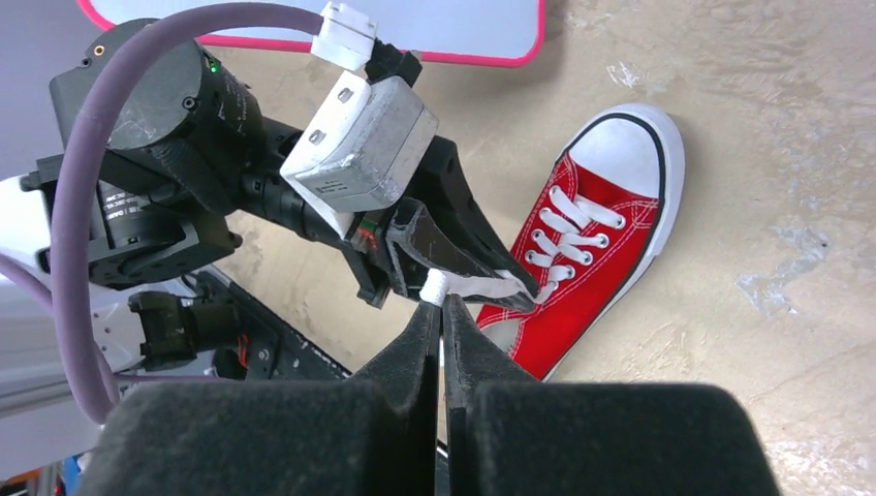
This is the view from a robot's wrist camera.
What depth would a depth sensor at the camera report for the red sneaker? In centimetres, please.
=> 29.1 cm
